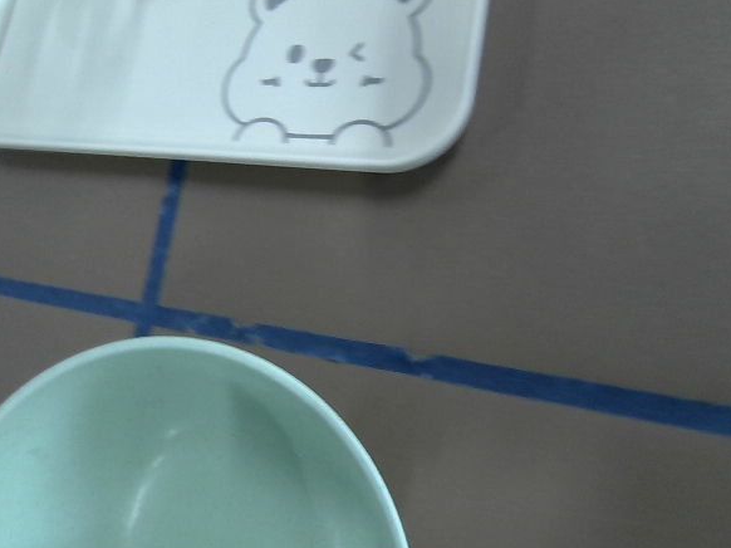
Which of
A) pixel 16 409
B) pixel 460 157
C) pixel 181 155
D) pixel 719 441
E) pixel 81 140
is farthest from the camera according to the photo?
pixel 81 140

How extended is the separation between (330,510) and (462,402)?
0.07 m

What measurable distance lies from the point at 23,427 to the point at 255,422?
0.224 ft

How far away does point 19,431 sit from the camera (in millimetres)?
170

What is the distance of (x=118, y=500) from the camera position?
0.19 meters

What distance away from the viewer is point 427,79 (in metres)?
0.26

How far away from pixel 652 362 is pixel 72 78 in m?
0.33

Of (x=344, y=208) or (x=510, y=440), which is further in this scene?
(x=344, y=208)

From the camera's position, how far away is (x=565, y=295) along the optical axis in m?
0.22

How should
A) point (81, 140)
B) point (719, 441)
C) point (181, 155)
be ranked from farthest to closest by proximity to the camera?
point (81, 140)
point (181, 155)
point (719, 441)

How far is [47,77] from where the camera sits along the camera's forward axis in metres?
0.33

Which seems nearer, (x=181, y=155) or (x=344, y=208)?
(x=344, y=208)

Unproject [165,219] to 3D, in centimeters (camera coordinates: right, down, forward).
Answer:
(-10.0, -2.7, 28.7)

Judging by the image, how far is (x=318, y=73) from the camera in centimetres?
27.7

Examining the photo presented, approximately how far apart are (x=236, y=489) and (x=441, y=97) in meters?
0.18

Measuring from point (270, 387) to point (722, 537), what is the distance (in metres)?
0.15

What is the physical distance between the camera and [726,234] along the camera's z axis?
20.9 cm

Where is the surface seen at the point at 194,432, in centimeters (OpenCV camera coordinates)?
(-5.7, 5.3, 19.1)

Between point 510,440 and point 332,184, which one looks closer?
point 510,440

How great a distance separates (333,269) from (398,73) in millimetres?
94

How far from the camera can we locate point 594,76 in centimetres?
23.4

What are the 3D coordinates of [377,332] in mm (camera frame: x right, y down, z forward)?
(5, 24, 240)

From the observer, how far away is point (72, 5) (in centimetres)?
34.0
